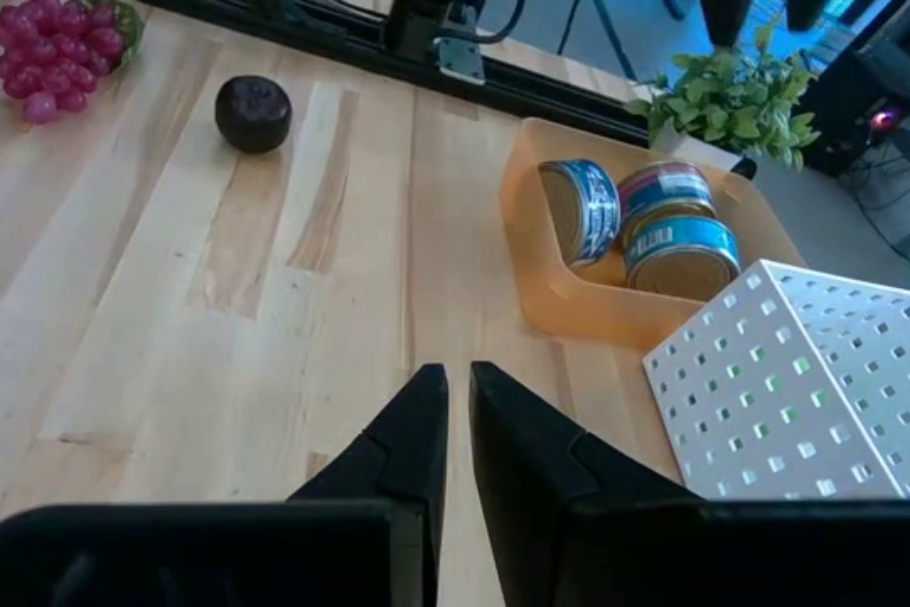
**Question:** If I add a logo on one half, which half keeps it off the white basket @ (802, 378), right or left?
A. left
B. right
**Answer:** A.

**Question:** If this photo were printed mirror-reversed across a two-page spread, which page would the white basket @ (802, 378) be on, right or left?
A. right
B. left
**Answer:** B.

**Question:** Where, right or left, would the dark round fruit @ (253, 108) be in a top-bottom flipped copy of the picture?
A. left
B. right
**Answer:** A.

